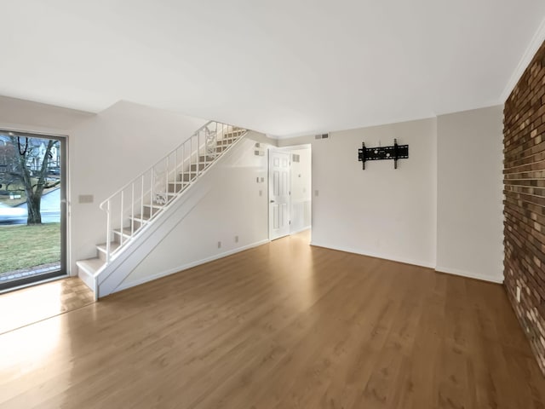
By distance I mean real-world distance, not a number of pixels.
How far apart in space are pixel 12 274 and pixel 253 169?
4045 mm

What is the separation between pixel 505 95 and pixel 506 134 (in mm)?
469

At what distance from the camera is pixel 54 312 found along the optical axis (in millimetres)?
2670

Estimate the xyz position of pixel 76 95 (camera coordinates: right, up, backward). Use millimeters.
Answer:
(-2415, 1347, -2990)

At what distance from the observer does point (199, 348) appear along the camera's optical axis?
211 centimetres

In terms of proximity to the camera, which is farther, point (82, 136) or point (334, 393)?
point (82, 136)

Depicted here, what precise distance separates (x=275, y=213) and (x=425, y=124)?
3486 mm

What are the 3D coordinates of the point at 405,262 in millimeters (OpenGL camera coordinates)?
(2324, -1017, -4238)

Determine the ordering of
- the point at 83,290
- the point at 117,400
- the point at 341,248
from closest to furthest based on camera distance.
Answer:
1. the point at 117,400
2. the point at 83,290
3. the point at 341,248

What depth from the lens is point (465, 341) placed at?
7.14 feet

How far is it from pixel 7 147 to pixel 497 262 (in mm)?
6845

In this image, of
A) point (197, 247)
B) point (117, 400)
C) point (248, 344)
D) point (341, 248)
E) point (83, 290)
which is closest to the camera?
point (117, 400)

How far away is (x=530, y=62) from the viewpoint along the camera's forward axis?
2.15 m

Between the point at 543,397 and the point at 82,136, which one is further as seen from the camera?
the point at 82,136

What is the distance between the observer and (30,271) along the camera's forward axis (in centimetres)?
339

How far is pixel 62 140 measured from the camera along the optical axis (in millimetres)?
3553

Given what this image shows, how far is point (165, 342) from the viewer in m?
2.19

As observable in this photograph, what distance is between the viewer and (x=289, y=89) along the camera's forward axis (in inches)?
112

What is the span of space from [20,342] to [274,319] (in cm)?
232

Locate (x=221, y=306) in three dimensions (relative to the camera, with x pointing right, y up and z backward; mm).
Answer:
(-587, -1179, -2816)

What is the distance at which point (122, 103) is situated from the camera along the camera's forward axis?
400cm

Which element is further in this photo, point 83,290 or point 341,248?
point 341,248

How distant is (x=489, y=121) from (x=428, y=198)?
1.31 metres
